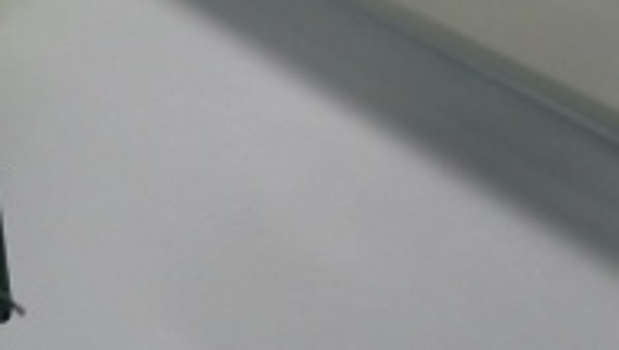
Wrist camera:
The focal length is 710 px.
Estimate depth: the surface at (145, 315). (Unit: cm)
22.2 centimeters

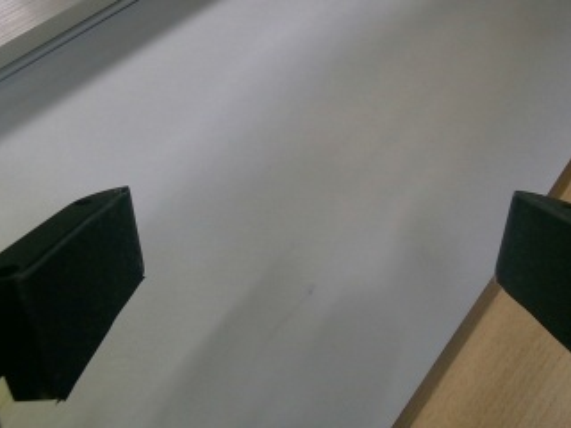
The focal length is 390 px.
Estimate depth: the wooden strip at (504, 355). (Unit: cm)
13.2 centimeters

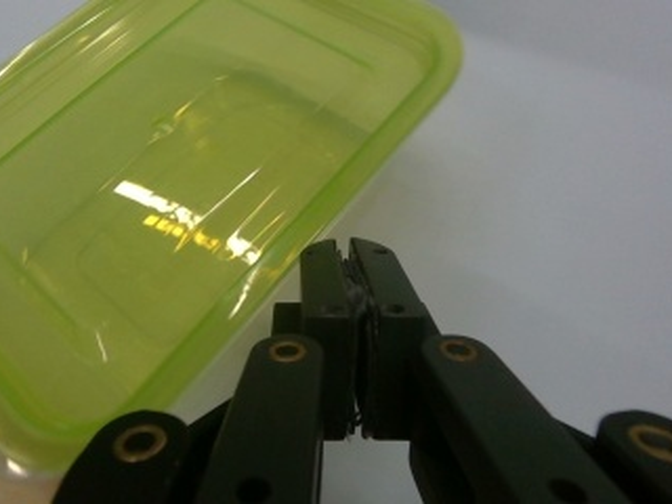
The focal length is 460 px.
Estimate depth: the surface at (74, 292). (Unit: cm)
16.2 centimeters

